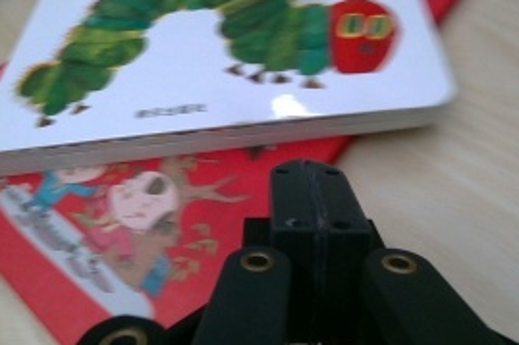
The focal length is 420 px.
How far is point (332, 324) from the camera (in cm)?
7.6
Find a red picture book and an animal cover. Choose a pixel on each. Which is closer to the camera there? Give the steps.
Red picture book: pixel (107, 239), depth ≈ 14.2 cm
Animal cover: pixel (245, 41), depth ≈ 16.6 cm
Comparison: 14.2 < 16.6
Closer to the camera: red picture book
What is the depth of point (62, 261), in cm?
14.0
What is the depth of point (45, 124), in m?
0.158
